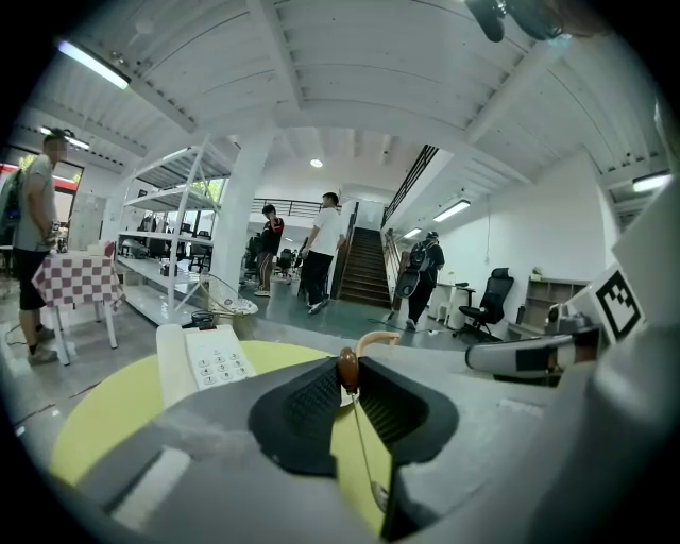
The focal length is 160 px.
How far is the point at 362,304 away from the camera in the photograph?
3148mm

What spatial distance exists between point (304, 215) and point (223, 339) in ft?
22.223

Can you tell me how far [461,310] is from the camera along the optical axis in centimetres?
190.1

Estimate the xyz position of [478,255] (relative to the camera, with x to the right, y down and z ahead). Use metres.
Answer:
(2.389, -0.338, 2.328)

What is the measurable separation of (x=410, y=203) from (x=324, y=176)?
4584 mm

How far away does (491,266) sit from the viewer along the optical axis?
2010 mm

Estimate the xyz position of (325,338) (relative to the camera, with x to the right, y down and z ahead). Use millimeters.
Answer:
(-169, 628, 1512)

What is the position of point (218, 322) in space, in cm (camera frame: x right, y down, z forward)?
(-124.8, 48.0, 134.0)

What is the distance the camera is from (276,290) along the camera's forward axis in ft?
9.820

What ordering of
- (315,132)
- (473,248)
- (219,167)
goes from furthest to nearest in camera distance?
(315,132) > (473,248) > (219,167)

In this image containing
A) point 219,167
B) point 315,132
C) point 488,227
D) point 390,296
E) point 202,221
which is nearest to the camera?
point 219,167

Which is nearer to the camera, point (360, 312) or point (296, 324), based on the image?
point (296, 324)

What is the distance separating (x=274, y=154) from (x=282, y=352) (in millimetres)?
8089

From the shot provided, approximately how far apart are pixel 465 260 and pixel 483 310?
51.64 inches

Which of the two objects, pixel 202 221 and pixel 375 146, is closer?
pixel 375 146

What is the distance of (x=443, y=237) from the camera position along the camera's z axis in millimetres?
3559

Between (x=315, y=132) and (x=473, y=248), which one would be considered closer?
(x=473, y=248)

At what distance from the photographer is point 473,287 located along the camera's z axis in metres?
2.346

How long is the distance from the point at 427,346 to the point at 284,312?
170.2 cm

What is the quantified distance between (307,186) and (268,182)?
1873 mm

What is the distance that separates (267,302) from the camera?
2.150 m

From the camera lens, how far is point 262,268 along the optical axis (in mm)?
2437

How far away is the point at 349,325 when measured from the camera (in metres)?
1.903
